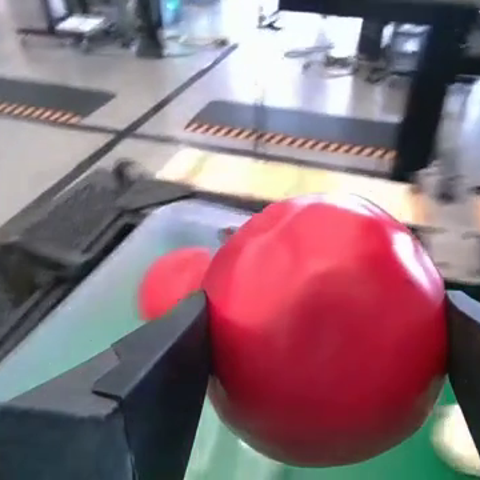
how far left or right do the fingers have to go to be in line with the round red fruit
Measure in centimeters.
0.3 cm left
